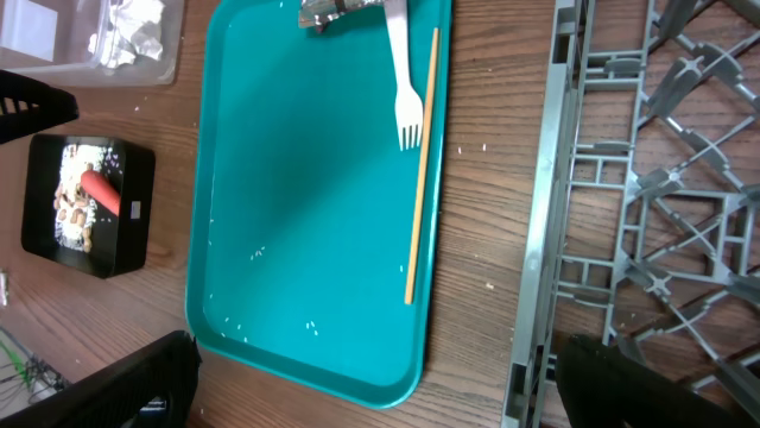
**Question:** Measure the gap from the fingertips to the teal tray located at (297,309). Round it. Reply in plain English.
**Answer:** About 32 centimetres from the teal tray.

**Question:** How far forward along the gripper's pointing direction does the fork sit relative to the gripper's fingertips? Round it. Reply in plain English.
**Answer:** The fork is 28 centimetres ahead.

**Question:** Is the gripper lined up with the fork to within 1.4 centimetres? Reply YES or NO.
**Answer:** NO.

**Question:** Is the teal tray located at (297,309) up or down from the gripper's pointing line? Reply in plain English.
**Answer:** Move down.

